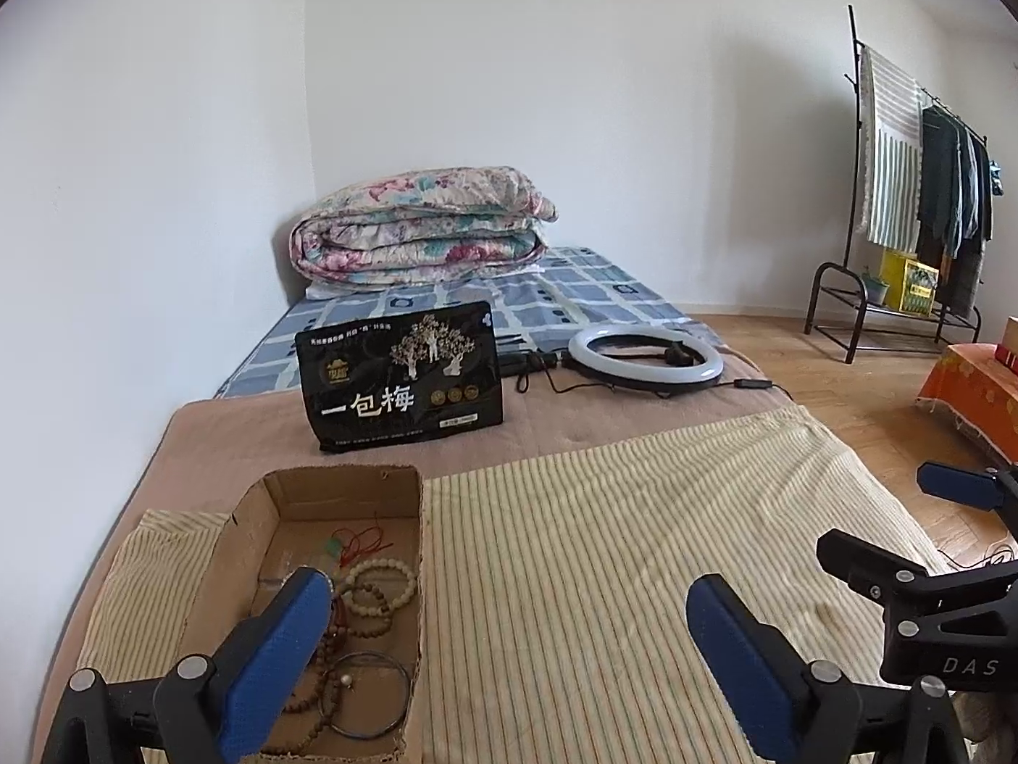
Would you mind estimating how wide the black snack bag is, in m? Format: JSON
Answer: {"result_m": 0.151}
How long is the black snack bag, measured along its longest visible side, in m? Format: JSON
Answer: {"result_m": 0.234}
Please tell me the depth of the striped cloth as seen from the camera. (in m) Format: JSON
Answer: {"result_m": 0.329}
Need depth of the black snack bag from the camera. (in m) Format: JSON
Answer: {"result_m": 0.509}
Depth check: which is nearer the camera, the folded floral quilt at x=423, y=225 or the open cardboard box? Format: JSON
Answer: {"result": "open cardboard box"}
